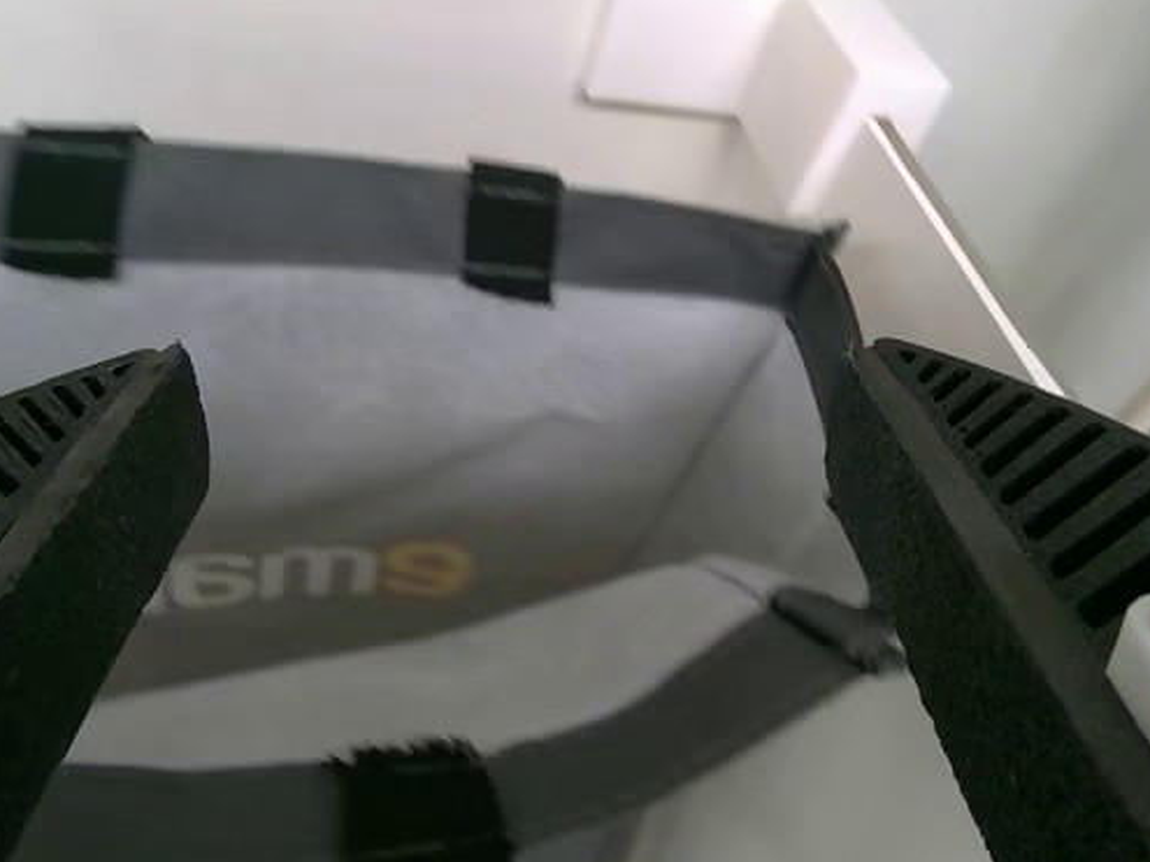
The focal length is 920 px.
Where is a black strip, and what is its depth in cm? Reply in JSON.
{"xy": [61, 231], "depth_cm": 21.8}
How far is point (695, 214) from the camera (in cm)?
25.7
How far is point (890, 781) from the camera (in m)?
0.289
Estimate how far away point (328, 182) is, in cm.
23.6
